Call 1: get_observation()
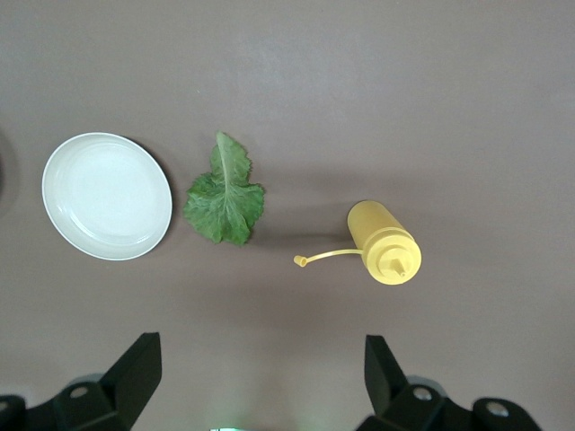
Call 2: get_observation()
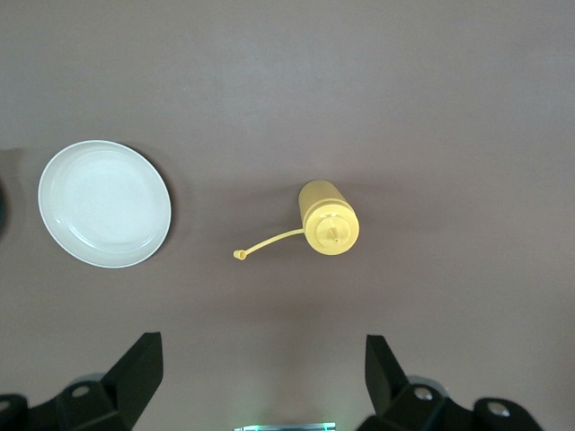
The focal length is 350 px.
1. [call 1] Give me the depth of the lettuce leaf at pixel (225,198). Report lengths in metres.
0.523 meters.
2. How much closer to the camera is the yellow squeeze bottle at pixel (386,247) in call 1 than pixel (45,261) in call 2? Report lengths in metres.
0.186 meters.
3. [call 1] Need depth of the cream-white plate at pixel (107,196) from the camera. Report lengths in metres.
0.543 meters.
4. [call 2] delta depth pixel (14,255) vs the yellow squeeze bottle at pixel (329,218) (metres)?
0.184 meters.
